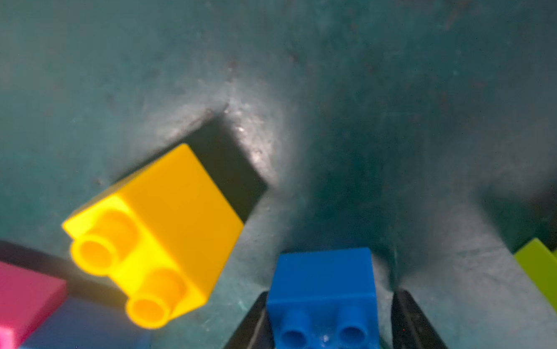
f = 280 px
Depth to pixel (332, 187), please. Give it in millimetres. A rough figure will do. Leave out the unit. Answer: 90
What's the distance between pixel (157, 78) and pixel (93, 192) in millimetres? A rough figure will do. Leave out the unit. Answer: 45
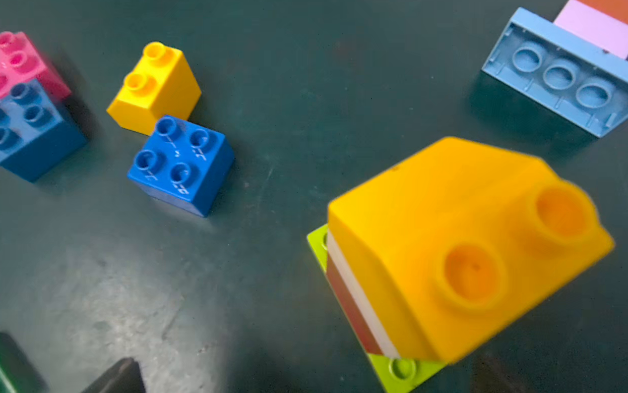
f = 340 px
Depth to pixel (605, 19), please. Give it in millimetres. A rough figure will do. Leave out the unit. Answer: 166
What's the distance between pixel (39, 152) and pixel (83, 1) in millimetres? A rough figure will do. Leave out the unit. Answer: 110
